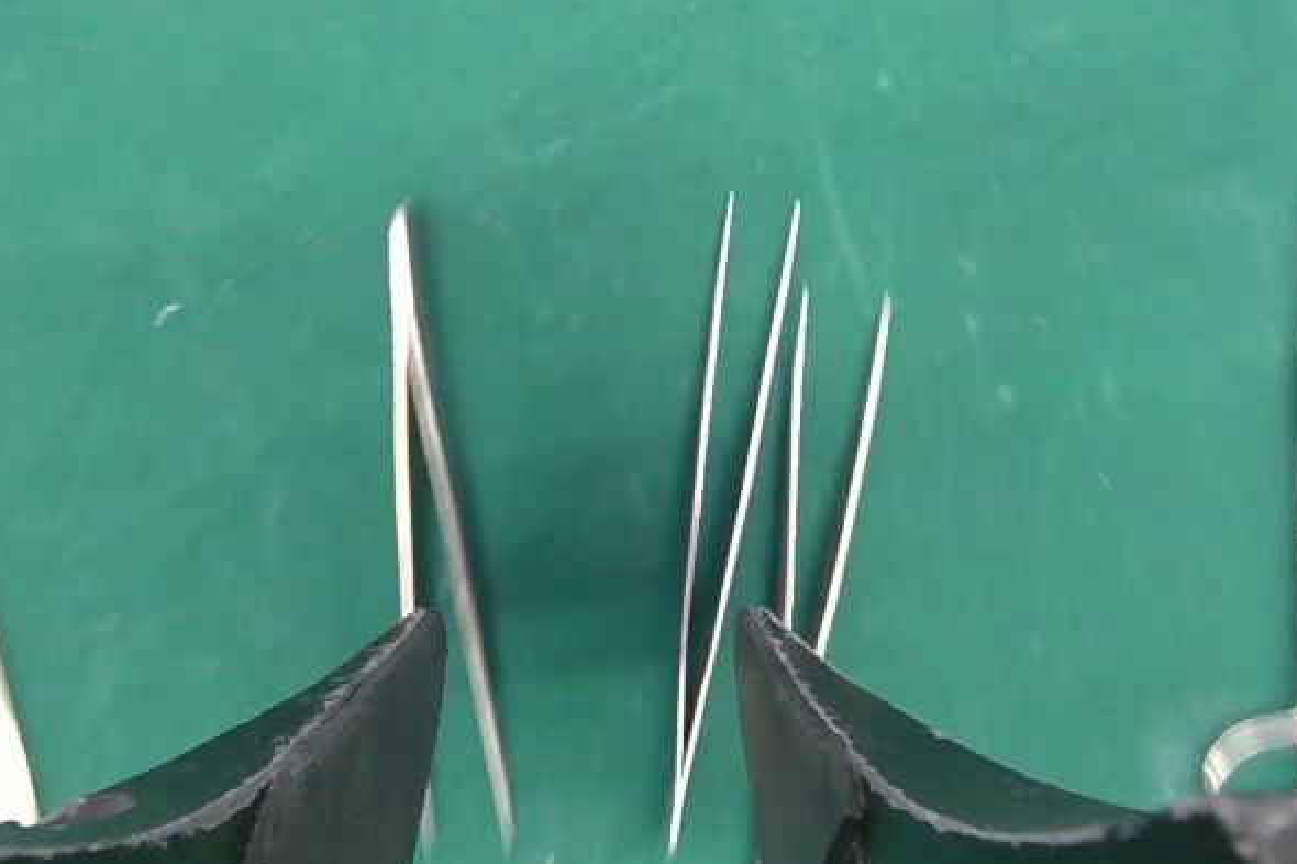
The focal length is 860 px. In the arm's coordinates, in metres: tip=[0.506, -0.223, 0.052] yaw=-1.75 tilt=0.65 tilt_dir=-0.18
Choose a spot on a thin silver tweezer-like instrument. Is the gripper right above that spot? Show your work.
Thin silver tweezer-like instrument: pixel (788, 264)
Where the gripper would land: (596, 572)
Error right in the image ~ 0.037 m
Error up in the image ~ 0.062 m
Image right, in the arm's axes = (cos(yaw), sin(yaw)) = (cos(-1.75), sin(-1.75)) = (-0.178, -0.984)
Image up, in the arm's axes = (-sin(yaw), cos(yaw)) = (0.984, -0.178)
Move = error right * image right + error up * image up = 0.037 * (-0.178, -0.984) + 0.062 * (0.984, -0.178) = (0.054, -0.047) m
Goal = tip + move = (0.506, -0.223) + (0.054, -0.047) = (0.560, -0.270) m
Distance to move = sqrt(0.054**2 + (-0.047)**2) = 0.072 m
Lined up (within 0.02 m)? 0.072 >= 0.02, so no
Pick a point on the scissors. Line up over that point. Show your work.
Scissors: pixel (1295, 726)
Where the gripper would land: (596, 572)
Error right in the image ~ 0.153 m
Error up in the image ~ -0.035 m
Image right, in the arm's axes = (cos(yaw), sin(yaw)) = (cos(-1.75), sin(-1.75)) = (-0.178, -0.984)
Image up, in the arm's axes = (-sin(yaw), cos(yaw)) = (0.984, -0.178)
Move = error right * image right + error up * image up = 0.153 * (-0.178, -0.984) + (-0.035) * (0.984, -0.178) = (-0.062, -0.144) m
Goal = tip + move = (0.506, -0.223) + (-0.062, -0.144) = (0.444, -0.367) m
Distance to move = sqrt((-0.062)**2 + (-0.144)**2) = 0.157 m
Lined up before moving (within 0.02 m)? 0.157 >= 0.02, so no
